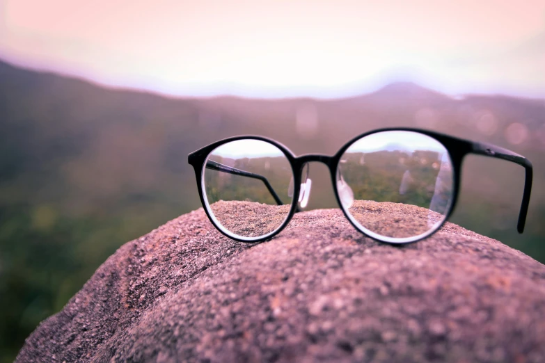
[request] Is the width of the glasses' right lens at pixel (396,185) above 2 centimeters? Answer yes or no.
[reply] Yes.
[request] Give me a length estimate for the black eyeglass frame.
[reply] 13.8 centimeters.
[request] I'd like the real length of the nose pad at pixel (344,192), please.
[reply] 1.6 centimeters.
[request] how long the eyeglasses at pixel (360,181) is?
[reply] 14.0 centimeters.
